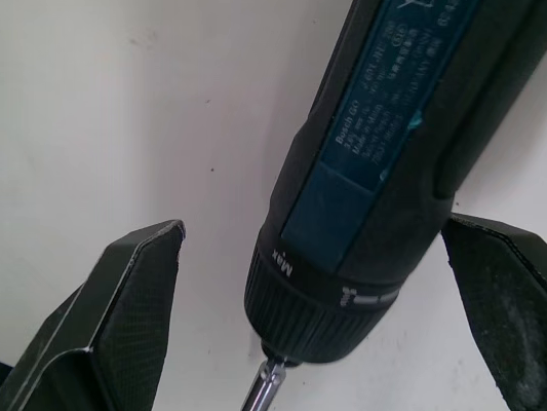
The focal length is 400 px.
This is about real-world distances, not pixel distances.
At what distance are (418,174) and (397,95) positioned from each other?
0.015 metres

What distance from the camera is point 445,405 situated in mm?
157

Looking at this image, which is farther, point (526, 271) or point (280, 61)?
point (280, 61)

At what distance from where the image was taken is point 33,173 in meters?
0.179

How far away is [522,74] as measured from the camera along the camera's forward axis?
7.2cm

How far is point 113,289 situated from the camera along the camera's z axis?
0.222ft

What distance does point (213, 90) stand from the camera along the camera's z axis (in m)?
0.132

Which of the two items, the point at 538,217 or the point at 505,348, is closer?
the point at 505,348

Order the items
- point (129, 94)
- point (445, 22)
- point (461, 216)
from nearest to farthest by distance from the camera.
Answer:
1. point (445, 22)
2. point (461, 216)
3. point (129, 94)

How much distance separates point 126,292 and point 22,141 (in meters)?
0.141

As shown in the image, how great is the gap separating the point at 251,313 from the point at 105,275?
0.055 meters

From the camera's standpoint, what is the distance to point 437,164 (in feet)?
0.244

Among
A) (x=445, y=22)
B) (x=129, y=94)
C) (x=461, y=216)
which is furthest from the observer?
(x=129, y=94)

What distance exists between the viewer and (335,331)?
0.100 m

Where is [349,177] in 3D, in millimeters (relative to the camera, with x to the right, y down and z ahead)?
(16, -6, 82)

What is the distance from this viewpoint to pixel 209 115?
13.7cm

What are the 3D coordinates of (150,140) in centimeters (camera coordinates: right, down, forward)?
(-4.5, -2.4, 14.9)

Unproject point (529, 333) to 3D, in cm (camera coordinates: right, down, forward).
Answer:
(4.4, 2.2, 6.7)

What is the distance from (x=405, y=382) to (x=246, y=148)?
0.361ft

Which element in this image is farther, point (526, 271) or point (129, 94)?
point (129, 94)

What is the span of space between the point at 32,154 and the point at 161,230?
113 mm

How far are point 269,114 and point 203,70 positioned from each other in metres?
0.026

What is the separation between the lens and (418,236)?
8.3 centimetres
